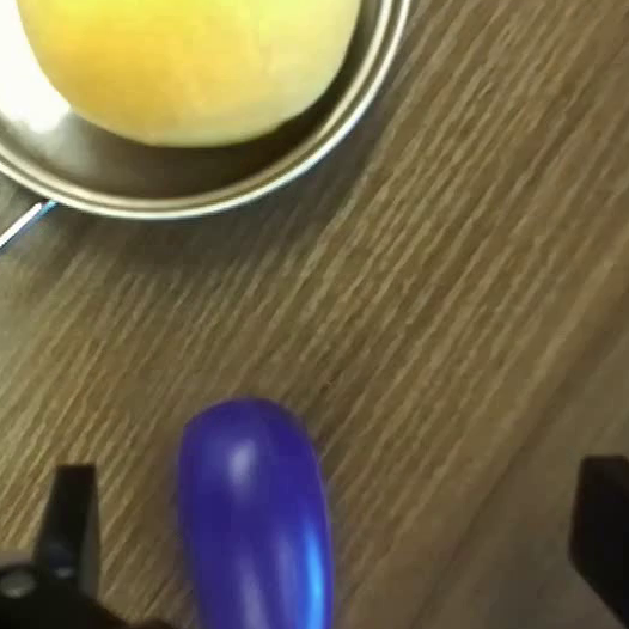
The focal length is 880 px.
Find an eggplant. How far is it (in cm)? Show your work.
Location: (255, 542)
Opposite edges: (181, 556), (331, 538)
Apparent size = sqrt((331 - 181)**2 + (556 - 538)**2) = 151 px
Actual size ~ 3.4 cm
Distance = focal length * actual size / apparent size = 880 * 3.4 / 151 = 19.8 cm
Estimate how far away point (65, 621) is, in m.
0.107
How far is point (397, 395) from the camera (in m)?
0.207
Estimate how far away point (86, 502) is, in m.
0.139
